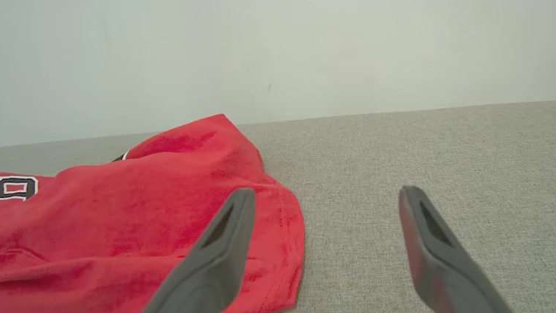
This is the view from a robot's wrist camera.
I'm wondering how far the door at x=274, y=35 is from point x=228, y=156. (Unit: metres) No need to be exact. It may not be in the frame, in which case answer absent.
absent
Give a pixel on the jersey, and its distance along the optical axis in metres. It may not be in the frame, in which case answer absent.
x=89, y=242, 0.26 meters
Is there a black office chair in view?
No
